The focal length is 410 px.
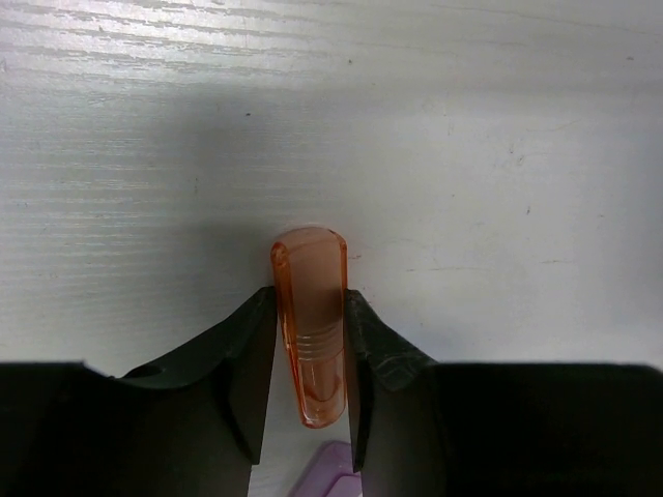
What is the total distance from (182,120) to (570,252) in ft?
0.560

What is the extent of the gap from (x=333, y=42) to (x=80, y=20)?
0.230ft

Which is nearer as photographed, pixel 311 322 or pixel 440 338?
pixel 311 322

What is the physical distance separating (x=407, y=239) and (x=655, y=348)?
0.179 m

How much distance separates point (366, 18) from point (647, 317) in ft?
0.697

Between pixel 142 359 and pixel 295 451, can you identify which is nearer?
pixel 142 359

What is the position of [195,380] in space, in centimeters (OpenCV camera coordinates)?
(-2.1, 2.1, 6.5)

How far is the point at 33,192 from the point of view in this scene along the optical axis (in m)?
0.117

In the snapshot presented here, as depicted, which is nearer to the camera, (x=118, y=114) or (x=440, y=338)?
(x=118, y=114)

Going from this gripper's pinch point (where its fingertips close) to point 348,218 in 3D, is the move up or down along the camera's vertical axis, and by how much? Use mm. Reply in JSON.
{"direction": "up", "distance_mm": 29}

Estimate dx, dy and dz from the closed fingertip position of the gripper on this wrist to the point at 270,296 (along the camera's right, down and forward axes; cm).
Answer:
(-1.2, -0.2, -1.3)

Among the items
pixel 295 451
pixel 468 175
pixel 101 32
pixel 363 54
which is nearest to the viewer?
pixel 101 32

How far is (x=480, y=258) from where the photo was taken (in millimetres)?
170

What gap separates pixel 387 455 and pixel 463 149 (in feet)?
0.394

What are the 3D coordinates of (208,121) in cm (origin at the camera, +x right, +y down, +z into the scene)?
(-3.5, -4.0, 12.3)

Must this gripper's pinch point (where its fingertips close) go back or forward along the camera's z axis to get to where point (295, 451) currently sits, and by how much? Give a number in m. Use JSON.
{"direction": "forward", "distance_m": 0.030}

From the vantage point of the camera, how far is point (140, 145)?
0.396 ft

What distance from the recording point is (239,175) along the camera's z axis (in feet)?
0.432

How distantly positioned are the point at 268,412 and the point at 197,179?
99 mm

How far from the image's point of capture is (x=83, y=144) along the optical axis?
0.116m

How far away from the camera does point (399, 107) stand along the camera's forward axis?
138 mm

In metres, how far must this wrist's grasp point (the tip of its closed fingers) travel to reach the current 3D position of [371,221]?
0.036

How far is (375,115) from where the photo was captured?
0.137 meters

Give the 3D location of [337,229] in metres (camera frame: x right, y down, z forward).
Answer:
(0.005, -0.008, 0.148)

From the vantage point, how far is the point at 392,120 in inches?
5.48

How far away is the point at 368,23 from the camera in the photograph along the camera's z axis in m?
0.127

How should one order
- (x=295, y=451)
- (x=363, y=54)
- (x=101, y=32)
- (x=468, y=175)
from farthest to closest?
1. (x=295, y=451)
2. (x=468, y=175)
3. (x=363, y=54)
4. (x=101, y=32)
